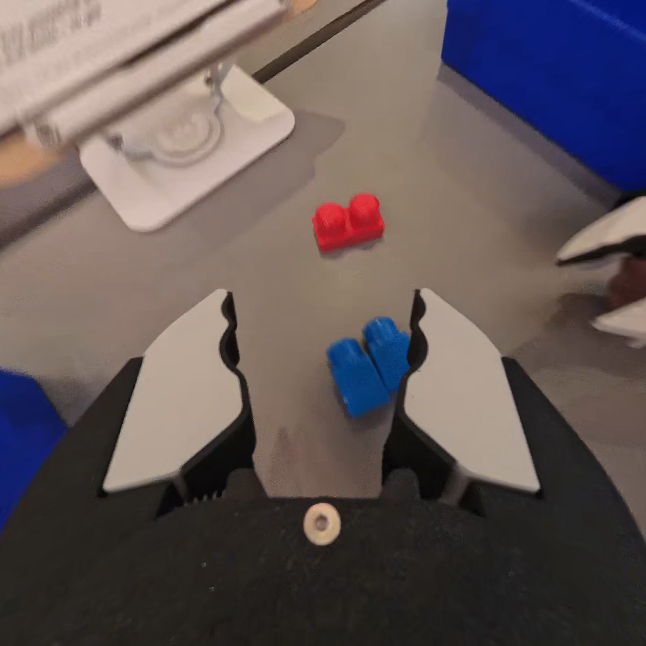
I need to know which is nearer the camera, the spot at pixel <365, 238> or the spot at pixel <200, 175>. the spot at pixel <365, 238>
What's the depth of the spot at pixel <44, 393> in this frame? 0.28 meters
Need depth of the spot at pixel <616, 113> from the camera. 0.25 meters
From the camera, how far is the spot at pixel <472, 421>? 0.07 meters
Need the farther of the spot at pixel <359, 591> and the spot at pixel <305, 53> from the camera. the spot at pixel <305, 53>
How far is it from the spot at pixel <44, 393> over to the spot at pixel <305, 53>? 0.48 meters
